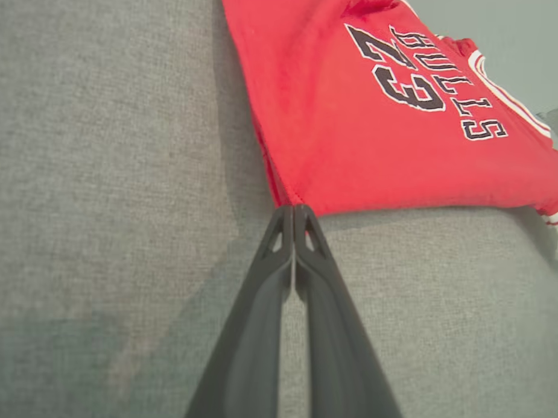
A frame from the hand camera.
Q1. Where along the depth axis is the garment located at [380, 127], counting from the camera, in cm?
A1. Looks like 18.9 cm.

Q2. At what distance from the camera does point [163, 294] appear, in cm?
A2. 11.7 cm from the camera.

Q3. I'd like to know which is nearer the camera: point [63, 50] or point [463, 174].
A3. The nearer one is point [63, 50].

